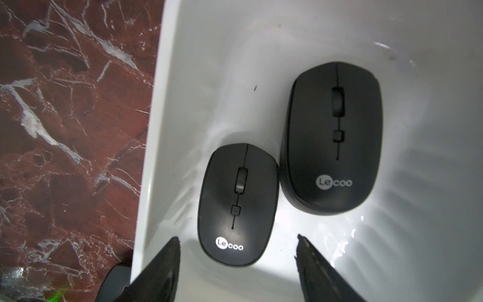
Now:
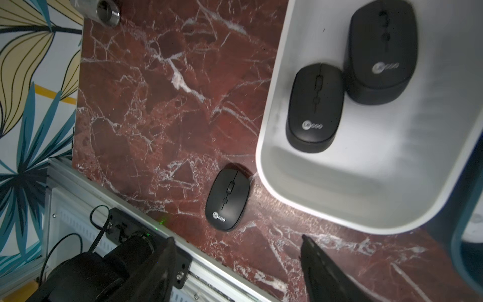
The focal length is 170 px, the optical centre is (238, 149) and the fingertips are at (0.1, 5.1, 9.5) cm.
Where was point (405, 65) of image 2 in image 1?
[361, 182]
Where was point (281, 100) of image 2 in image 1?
[193, 184]
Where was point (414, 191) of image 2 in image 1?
out of view
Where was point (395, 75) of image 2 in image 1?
[347, 197]
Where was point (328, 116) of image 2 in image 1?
[250, 238]
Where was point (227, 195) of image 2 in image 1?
out of view
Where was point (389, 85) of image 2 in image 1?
[338, 208]
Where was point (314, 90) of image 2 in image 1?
[234, 193]
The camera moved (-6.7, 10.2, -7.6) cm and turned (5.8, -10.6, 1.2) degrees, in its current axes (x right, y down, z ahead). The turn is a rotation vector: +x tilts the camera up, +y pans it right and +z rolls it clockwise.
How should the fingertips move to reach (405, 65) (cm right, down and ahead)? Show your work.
In image 1: (361, 182)
Lens distortion: small
Corrected for the turn = (361, 182) rotated by (-5.8, 10.6, -1.2) degrees = (423, 205)
Disparity in y = 205 − 65 = 140 px
Pixels from centre = 205 − 149 = 56 px
Depth = (focal length × move down − pixels from centre × move ahead) ÷ disparity = (170 × 10.2 − 56 × (-7.6)) ÷ 140 = (1734 − (-425.6)) ÷ 140 = 2159.6 ÷ 140 = 15.4 cm
Right of the camera ≈ 15.3 cm
Down from the camera ≈ -7.2 cm
Offset = (right, down, depth) − fingertips = (15.3, -7.2, 15.4) − (0.1, 5.1, 9.5) = (15.2, -12.3, 5.9) cm
Would closing now pinch that exact spot? no
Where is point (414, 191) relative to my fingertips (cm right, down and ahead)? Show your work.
In image 1: out of view, so can't triangulate
Depth by eye ≈ 16.4 cm
Right of the camera ≈ 17.1 cm
Down from the camera ≈ 3.8 cm
Offset = (right, down, depth) − fingertips = (17.1, 3.8, 16.4) − (0.1, 5.1, 9.5) = (17.0, -1.3, 6.9) cm
Would closing now pinch that exact spot? no
